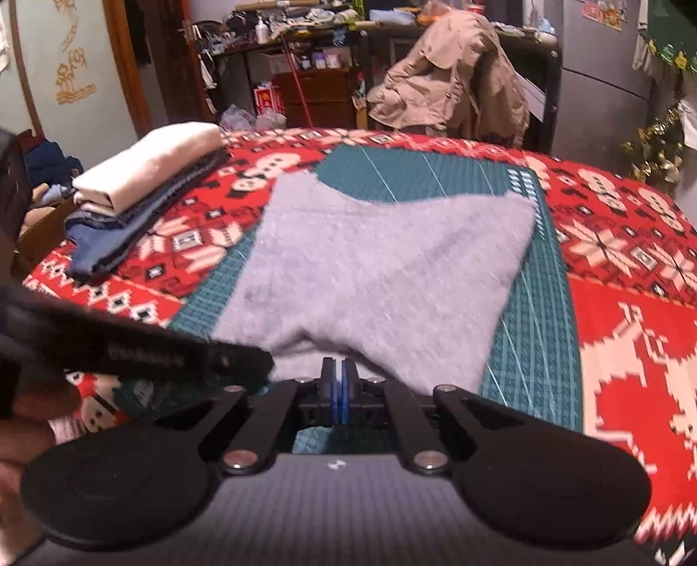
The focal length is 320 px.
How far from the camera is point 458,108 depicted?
872 mm

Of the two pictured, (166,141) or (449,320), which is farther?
(166,141)

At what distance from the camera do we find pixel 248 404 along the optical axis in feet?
0.290

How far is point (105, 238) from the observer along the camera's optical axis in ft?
1.036

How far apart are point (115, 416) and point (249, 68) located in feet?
8.629

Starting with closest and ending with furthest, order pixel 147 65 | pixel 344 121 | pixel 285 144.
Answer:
pixel 285 144
pixel 344 121
pixel 147 65

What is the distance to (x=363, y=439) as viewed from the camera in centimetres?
15.7

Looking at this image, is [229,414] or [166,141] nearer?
[229,414]

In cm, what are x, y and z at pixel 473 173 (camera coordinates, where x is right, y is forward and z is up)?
(17.8, 37.1, 14.5)

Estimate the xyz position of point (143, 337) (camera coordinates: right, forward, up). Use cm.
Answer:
(-6.3, 9.3, -1.7)

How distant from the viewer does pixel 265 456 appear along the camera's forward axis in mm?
55

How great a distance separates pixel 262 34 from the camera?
1539 millimetres

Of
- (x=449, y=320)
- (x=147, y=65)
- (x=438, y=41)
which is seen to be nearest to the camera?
(x=449, y=320)

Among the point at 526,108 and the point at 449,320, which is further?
the point at 526,108

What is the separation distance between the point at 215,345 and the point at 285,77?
6.631ft

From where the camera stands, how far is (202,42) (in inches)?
62.75

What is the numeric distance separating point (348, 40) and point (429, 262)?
177.8cm

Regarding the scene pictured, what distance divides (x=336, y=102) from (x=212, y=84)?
34.89 inches

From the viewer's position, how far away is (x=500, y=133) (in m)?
1.015

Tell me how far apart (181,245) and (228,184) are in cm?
13.6

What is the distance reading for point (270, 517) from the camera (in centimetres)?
3.9

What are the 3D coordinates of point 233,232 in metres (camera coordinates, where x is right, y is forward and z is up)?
(-0.103, 0.317, 0.055)

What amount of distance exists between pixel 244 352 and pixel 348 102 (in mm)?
1837
